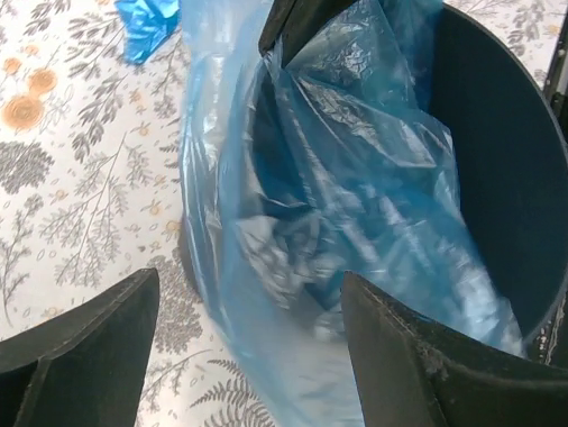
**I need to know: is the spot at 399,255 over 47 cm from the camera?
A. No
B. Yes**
A. No

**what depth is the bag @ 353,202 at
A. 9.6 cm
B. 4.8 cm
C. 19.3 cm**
C. 19.3 cm

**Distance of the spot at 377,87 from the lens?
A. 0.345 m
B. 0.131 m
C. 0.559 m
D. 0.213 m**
D. 0.213 m

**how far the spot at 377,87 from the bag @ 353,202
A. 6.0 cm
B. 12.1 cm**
A. 6.0 cm

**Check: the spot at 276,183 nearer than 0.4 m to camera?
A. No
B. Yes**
B. Yes

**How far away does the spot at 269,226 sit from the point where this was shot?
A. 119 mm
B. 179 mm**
B. 179 mm

